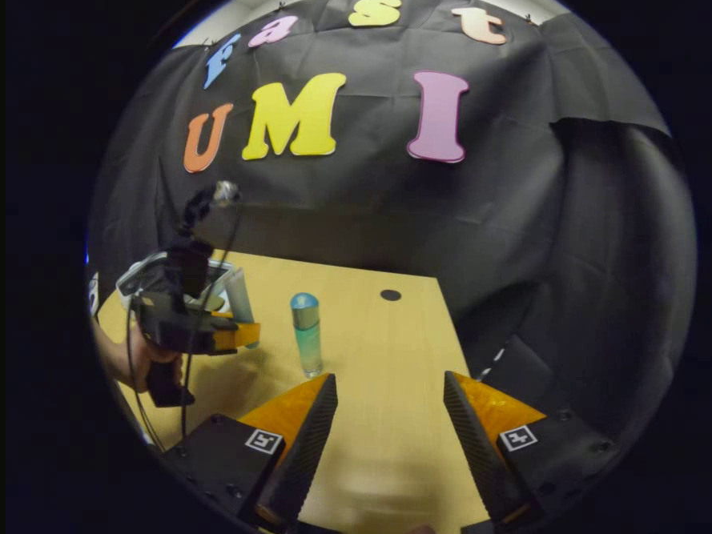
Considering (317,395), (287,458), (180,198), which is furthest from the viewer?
(180,198)

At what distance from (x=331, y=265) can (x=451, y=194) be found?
0.439 meters

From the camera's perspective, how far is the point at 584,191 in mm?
547

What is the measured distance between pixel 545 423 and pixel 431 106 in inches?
31.89

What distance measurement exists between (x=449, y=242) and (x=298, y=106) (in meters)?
0.682

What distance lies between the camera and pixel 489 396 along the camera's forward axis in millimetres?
100

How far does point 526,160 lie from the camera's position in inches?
24.55

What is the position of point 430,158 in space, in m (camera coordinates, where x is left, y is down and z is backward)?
(-0.201, -0.352, -0.670)

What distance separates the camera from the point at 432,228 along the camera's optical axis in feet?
2.478

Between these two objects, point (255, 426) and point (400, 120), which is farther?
point (400, 120)

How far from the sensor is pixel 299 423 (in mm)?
91

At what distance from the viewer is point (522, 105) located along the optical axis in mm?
549

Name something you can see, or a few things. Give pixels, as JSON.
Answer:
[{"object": "tube", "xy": [238, 293]}]

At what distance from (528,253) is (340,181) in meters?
0.656

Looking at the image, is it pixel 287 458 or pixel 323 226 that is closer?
pixel 287 458

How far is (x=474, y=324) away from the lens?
87.0cm

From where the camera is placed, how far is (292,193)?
0.774 m

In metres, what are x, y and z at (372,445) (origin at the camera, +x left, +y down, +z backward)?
(-0.013, 0.266, -0.272)
